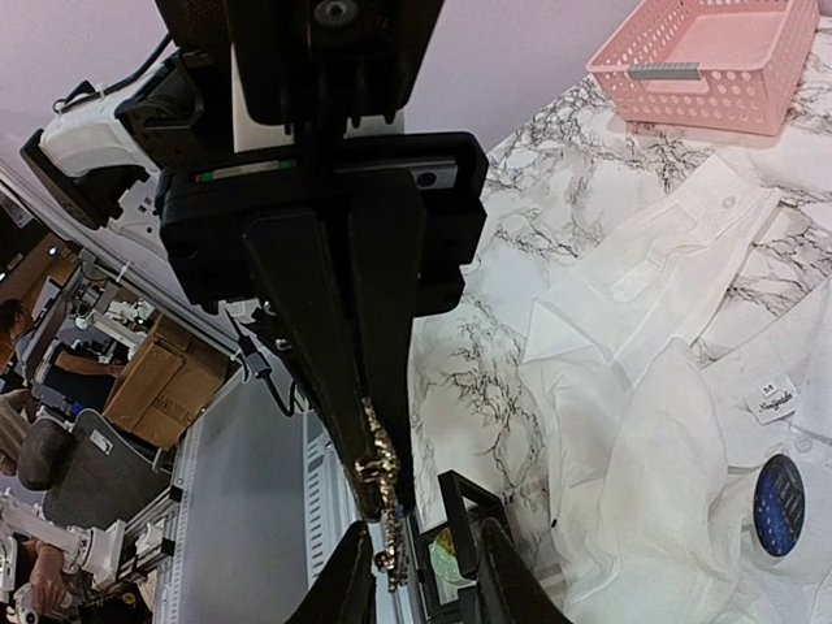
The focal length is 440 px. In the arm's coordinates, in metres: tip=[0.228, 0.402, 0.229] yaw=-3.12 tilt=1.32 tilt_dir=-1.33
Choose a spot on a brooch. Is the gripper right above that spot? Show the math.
Brooch: pixel (378, 469)
Where the gripper would land: (423, 538)
Error right in the picture ~ 0.002 m
Error up in the picture ~ 0.011 m
Picture right, in the arm's axes = (cos(yaw), sin(yaw)) = (cos(-3.12), sin(-3.12)) = (-1.000, -0.022)
Picture up, in the arm's axes = (-sin(yaw), cos(yaw)) = (0.022, -1.000)
Move = error right * picture right + error up * picture up = 0.002 * (-1.000, -0.022) + 0.011 * (0.022, -1.000) = (-0.002, -0.011) m
New position = tip + move = (0.228, 0.402) + (-0.002, -0.011) = (0.226, 0.391) m
Length of the move = sqrt((-0.002)**2 + (-0.011)**2) = 0.011 m
Lined up (within 0.02 m)? 0.011 < 0.02, so yes
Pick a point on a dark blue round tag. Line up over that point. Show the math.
Dark blue round tag: pixel (776, 505)
Where the gripper would land: (423, 538)
Error right in the picture ~ 0.083 m
Error up in the picture ~ 0.004 m
Picture right, in the arm's axes = (cos(yaw), sin(yaw)) = (cos(-3.12), sin(-3.12)) = (-1.000, -0.022)
Picture up, in the arm's axes = (-sin(yaw), cos(yaw)) = (0.022, -1.000)
Move = error right * picture right + error up * picture up = 0.083 * (-1.000, -0.022) + 0.004 * (0.022, -1.000) = (-0.083, -0.006) m
New position = tip + move = (0.228, 0.402) + (-0.083, -0.006) = (0.145, 0.396) m
Length of the move = sqrt((-0.083)**2 + (-0.006)**2) = 0.083 m
Lined up before the move (within 0.02 m)? 0.083 >= 0.02, so no
